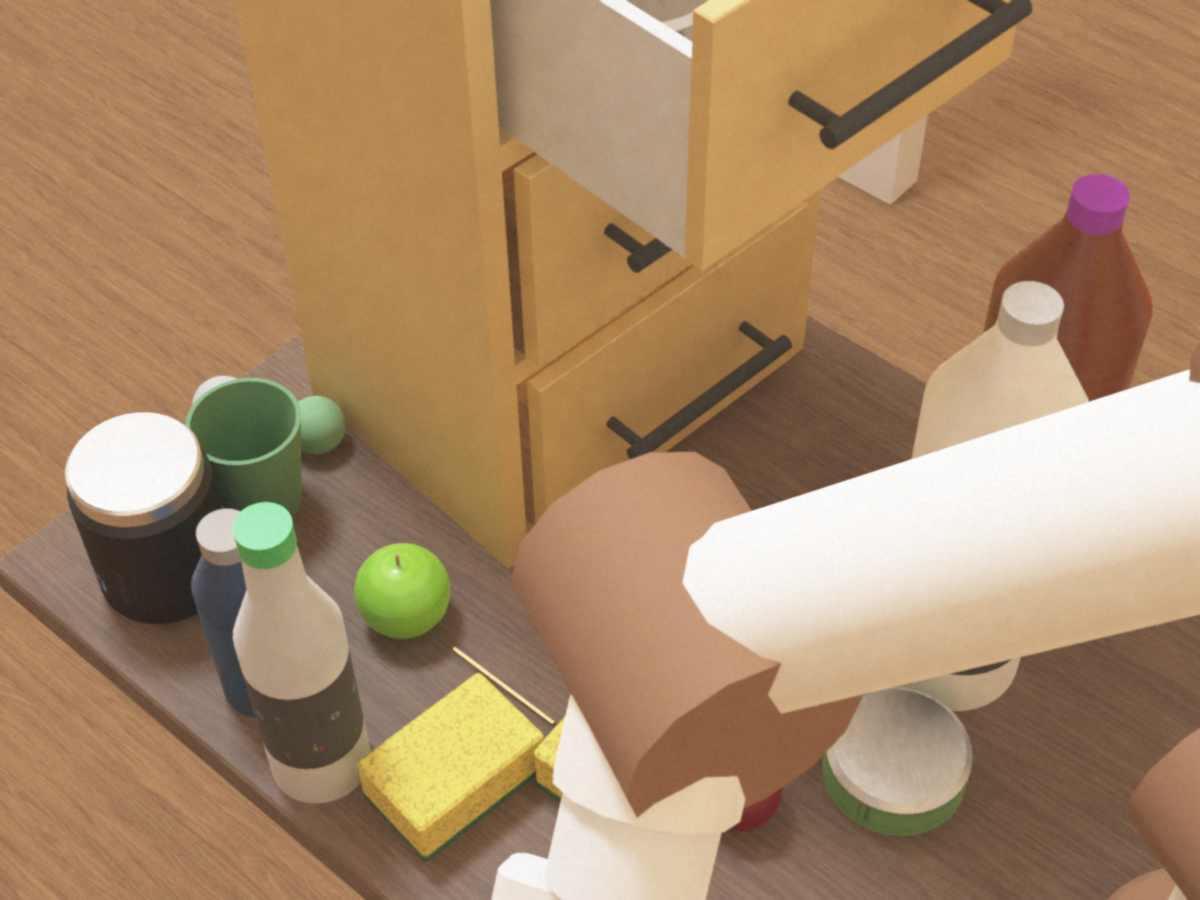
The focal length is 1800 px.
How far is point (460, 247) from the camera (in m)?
0.977
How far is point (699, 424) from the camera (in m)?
1.229
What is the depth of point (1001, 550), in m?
0.618
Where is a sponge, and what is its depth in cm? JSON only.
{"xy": [451, 766], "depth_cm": 103.9}
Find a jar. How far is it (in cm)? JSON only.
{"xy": [142, 512], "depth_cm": 106.7}
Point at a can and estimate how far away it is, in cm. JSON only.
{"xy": [899, 763], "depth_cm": 104.3}
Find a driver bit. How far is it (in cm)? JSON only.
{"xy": [504, 687], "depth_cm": 111.6}
